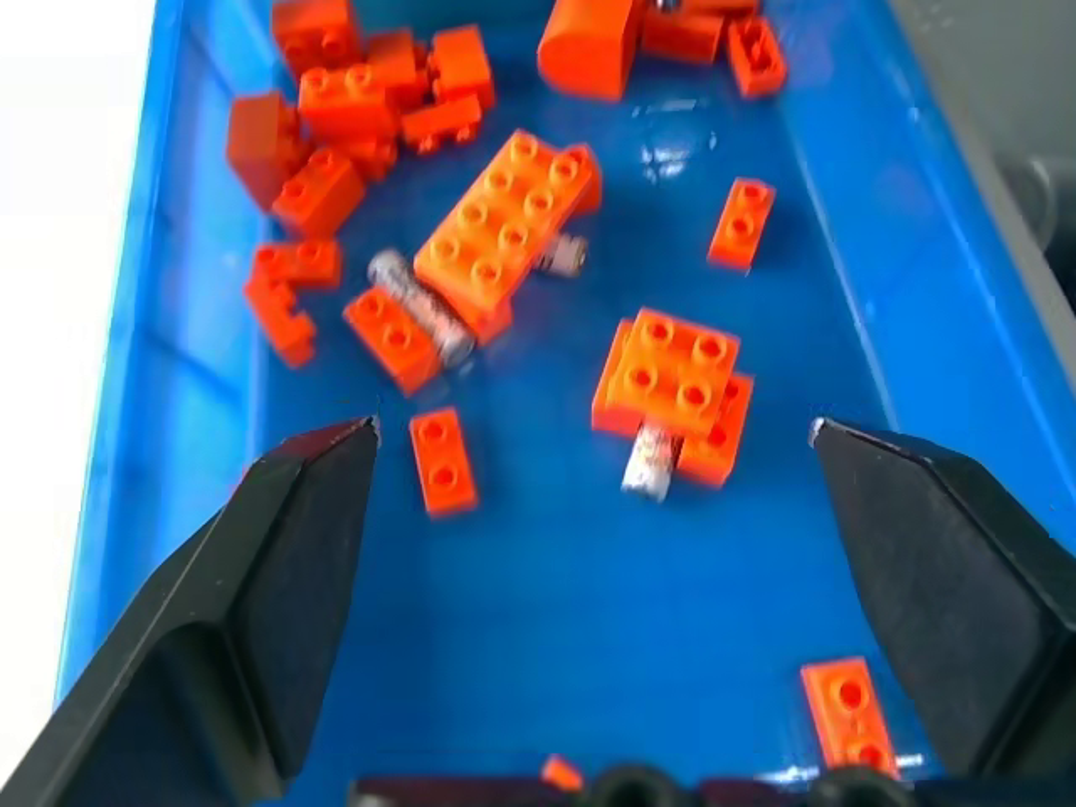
the larger orange block at [843, 698]-the battery at [390, 269] closer to camera = the larger orange block
the orange brick at [443, 461] real width = 0.6 inches
the orange brick at [443, 461] longest dimension = 1.2 inches
the orange brick at [443, 461] camera depth = 7.9 inches
